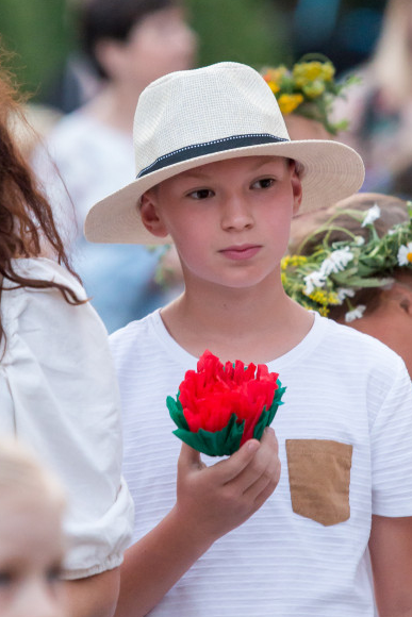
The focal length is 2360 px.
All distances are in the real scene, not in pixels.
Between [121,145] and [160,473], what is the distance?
9246mm

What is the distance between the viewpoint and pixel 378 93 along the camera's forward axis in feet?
56.0

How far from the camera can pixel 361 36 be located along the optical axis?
25.5m

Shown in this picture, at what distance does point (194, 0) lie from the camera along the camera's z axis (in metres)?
25.3

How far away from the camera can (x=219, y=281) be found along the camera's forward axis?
5055 millimetres

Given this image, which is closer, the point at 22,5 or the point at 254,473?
the point at 254,473

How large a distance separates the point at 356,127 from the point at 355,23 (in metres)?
9.15

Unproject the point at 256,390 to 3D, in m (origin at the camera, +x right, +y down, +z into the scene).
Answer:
(0.09, 0.15, 4.28)

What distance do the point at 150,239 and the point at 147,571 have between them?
54.2 inches

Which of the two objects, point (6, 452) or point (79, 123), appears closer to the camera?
point (6, 452)

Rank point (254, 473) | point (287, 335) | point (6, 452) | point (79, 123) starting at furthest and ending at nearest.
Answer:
point (79, 123), point (287, 335), point (254, 473), point (6, 452)

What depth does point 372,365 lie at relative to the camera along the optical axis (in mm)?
5170

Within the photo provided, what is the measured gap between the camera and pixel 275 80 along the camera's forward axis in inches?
302

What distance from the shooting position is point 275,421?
5.04m

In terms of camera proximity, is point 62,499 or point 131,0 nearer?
point 62,499

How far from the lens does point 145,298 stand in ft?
40.0

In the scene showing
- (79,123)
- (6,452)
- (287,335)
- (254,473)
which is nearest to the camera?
(6,452)

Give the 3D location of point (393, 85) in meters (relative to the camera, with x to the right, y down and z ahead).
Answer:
(1.35, -1.61, 16.99)

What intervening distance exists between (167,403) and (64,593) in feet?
1.98

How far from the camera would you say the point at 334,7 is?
27.6 metres

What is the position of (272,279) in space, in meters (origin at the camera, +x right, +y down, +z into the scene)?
(0.15, -0.07, 5.24)

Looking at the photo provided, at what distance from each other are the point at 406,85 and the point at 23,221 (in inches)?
495

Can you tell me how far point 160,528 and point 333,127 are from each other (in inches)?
130
